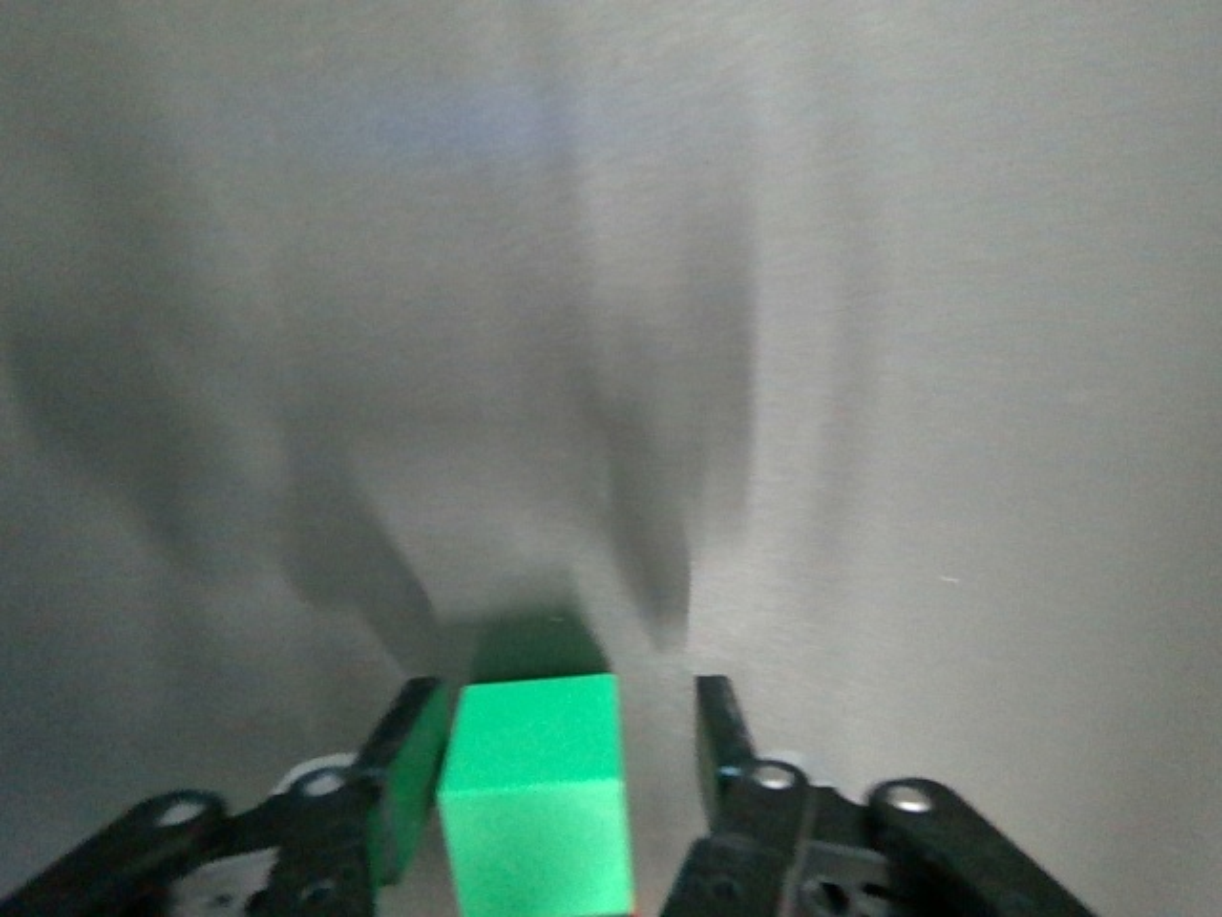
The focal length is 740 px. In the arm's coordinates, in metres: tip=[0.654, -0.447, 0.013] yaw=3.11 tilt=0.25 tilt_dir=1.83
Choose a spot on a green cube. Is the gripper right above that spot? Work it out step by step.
Green cube: at (537, 791)
Spot straight below the gripper: (570, 746)
Offset right in the picture ~ -0.006 m
Offset up in the picture ~ 0.016 m, after correcting for the viewing angle (in raw pixels, the point is below the landing spot)
Picture right, in the arm's axes = (cos(yaw), sin(yaw)) = (cos(3.11), sin(3.11)) = (-1.000, 0.032)
Picture up, in the arm's axes = (-sin(yaw), cos(yaw)) = (-0.032, -1.000)
Move = offset right * picture right + offset up * picture up = -0.006 * (-1.000, 0.032) + 0.016 * (-0.032, -1.000) = (0.005, -0.016) m
Goal = tip + move = (0.654, -0.447) + (0.005, -0.016) = (0.659, -0.463) m
Distance to move = sqrt(0.005**2 + (-0.016)**2) = 0.017 m
Lined up (within 0.02 m)? 0.017 < 0.02, so yes
